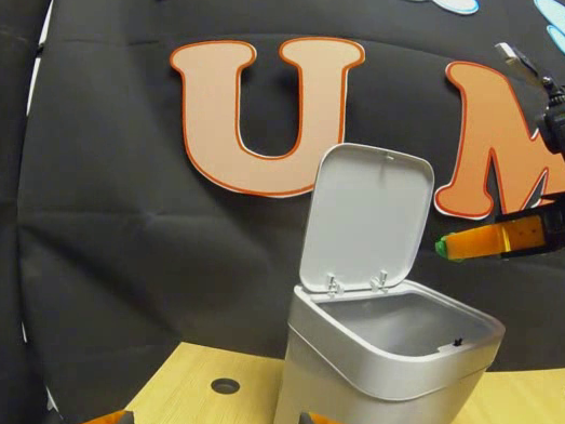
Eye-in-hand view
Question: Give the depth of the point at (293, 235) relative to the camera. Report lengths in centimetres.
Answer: Roughly 69.1 cm.

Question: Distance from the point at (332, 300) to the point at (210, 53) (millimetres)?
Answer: The distance is about 551 mm.

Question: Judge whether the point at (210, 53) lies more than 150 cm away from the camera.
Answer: No.

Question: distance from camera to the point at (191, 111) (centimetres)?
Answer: It's about 64.2 cm away.

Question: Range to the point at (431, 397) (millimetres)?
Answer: Roughly 305 mm from the viewpoint.

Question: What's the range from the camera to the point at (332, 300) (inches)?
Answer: Approximately 18.8 in.

